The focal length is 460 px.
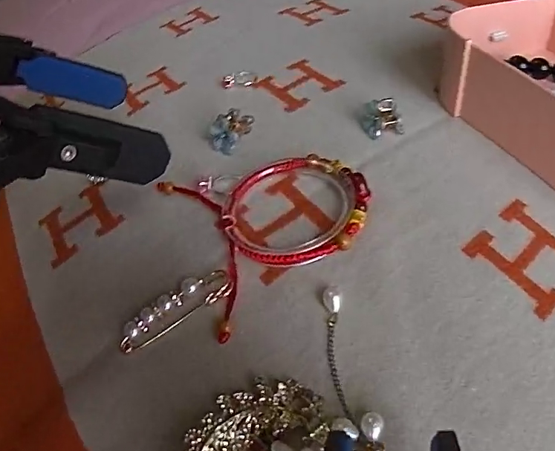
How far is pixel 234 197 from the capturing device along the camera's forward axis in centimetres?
20.9

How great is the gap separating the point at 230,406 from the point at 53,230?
0.494 feet

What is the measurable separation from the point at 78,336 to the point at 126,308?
26 mm

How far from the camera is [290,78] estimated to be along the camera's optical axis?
281 millimetres

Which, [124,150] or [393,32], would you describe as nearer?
[124,150]

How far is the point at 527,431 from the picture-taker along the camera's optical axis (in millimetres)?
123

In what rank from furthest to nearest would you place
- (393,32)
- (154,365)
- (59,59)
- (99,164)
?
(393,32)
(59,59)
(154,365)
(99,164)

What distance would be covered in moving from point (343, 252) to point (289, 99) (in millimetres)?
120

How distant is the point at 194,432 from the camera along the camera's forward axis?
143 mm

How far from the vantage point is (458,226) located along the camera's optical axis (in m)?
0.183

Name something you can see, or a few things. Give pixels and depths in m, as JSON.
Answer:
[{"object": "gold pearl brooch", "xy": [255, 439], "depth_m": 0.139}]

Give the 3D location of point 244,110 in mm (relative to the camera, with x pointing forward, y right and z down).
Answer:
(264, -22, -68)

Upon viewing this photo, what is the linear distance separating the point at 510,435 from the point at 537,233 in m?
0.093

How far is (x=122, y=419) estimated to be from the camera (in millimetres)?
154

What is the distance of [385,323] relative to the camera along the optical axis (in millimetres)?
160

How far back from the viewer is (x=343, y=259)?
0.181 meters

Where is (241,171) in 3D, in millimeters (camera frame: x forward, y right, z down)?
(228, -19, -27)

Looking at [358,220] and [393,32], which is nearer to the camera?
[358,220]
